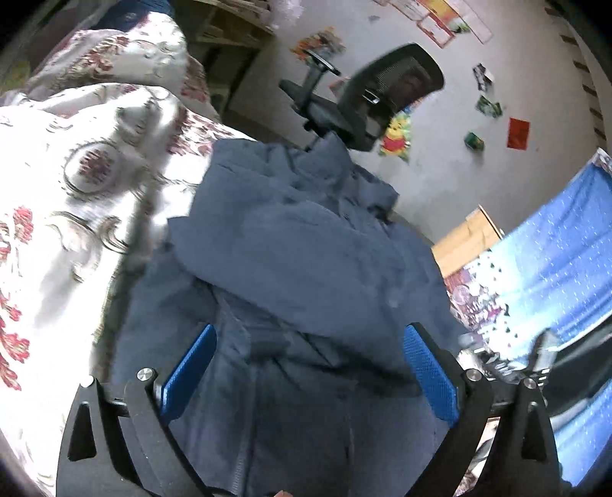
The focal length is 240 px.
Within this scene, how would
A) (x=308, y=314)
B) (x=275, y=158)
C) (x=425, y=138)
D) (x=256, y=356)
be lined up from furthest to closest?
1. (x=425, y=138)
2. (x=275, y=158)
3. (x=308, y=314)
4. (x=256, y=356)

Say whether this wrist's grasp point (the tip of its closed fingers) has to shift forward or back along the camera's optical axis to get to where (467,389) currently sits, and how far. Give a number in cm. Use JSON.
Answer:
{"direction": "back", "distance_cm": 7.4}

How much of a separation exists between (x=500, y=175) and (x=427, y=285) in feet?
7.588

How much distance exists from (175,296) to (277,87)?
1.764m

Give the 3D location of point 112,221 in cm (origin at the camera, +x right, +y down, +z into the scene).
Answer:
(-16.7, -3.1, 14.9)

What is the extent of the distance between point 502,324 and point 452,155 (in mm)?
1552

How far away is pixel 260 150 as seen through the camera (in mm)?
355

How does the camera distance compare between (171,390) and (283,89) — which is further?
(283,89)

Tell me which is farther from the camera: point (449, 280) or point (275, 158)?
point (449, 280)

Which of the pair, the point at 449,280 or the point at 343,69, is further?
the point at 343,69

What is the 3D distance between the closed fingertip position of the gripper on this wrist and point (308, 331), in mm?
74

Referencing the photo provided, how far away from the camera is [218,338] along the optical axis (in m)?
0.171

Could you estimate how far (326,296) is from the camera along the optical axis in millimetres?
217

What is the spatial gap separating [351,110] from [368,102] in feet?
0.292

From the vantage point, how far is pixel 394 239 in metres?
0.450

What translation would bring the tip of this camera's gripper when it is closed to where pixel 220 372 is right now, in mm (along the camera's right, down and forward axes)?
(-63, 49, 18)

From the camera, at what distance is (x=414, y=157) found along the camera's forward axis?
5.641 ft

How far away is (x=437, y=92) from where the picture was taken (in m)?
1.265

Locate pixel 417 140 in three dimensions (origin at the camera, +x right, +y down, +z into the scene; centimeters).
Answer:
(91.6, -96.6, 160.3)

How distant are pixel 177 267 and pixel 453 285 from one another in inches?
48.15

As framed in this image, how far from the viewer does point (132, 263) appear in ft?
0.539

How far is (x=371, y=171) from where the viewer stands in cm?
186.7

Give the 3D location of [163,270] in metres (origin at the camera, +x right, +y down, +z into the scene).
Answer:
(-0.125, 0.012, 0.177)

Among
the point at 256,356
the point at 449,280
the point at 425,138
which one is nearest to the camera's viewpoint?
the point at 256,356

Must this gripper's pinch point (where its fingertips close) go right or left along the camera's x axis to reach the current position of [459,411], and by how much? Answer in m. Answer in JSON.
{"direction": "right", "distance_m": 0.048}

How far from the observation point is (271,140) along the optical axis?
1522 millimetres

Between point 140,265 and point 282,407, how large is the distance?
0.172 metres
